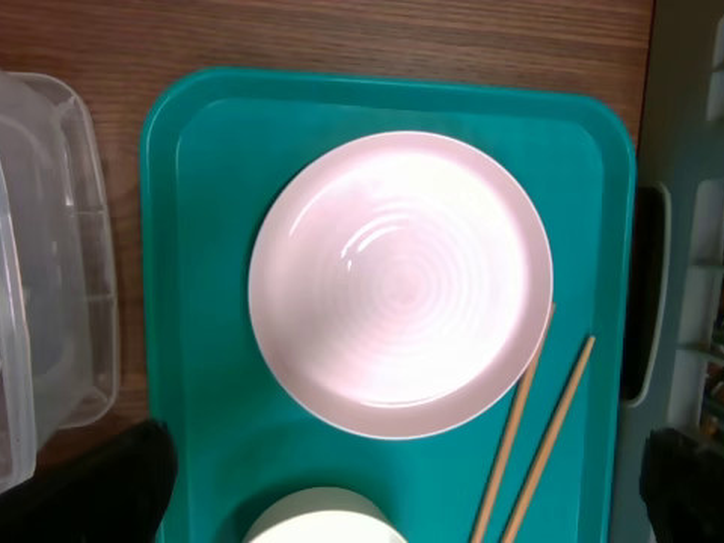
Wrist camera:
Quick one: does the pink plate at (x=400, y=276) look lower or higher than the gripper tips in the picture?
In the picture, the pink plate at (x=400, y=276) appears higher than the gripper tips.
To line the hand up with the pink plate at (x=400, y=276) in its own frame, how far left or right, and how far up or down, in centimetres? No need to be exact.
1 centimetre to the left, 7 centimetres down.
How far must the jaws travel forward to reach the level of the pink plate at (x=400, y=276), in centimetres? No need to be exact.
21 centimetres.
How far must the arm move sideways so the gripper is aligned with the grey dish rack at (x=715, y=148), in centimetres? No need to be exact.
18 centimetres to the right.
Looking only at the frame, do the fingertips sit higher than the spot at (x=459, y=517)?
Yes.
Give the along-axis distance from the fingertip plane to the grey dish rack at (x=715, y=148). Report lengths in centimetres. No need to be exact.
22 centimetres.
